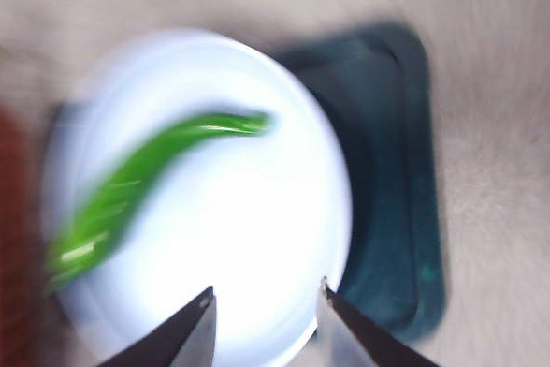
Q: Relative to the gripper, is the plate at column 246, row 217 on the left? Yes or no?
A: yes
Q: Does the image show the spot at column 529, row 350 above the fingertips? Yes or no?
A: no
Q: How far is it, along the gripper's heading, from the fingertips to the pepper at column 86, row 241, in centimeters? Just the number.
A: 12.2
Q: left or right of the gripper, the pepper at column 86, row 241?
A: left
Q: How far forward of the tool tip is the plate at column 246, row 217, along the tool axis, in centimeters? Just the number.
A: 11.3
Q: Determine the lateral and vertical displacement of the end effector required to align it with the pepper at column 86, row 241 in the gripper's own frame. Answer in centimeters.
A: 11.1 to the left and 3.6 down
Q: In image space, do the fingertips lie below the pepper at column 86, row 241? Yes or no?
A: yes
